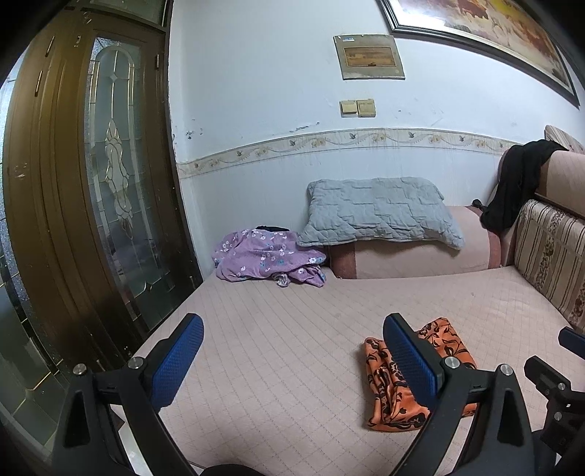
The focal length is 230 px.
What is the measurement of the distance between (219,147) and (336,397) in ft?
4.160

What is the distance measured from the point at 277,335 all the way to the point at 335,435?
330 millimetres

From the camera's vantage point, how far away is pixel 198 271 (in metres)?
1.344

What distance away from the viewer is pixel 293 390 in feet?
1.335

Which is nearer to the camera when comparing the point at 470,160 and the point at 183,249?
the point at 470,160

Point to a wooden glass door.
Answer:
[91, 201]

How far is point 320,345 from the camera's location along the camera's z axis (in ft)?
1.736

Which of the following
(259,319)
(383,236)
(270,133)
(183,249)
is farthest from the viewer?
(183,249)

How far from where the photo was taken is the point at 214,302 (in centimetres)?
77.6

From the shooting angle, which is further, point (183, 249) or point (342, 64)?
point (183, 249)

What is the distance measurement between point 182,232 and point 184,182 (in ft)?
1.001

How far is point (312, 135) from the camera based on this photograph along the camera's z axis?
3.287 ft

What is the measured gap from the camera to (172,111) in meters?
1.011

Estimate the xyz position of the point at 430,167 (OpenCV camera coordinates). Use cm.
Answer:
(69.3, -41.7, 90.7)

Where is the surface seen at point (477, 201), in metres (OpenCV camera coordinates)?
(0.971, -0.259, 0.852)

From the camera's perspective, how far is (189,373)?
45.9cm

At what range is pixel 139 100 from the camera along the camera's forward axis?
77.4cm

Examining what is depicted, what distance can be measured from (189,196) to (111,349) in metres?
0.973

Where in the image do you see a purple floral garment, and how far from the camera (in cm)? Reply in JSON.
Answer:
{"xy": [263, 258], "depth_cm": 89.2}
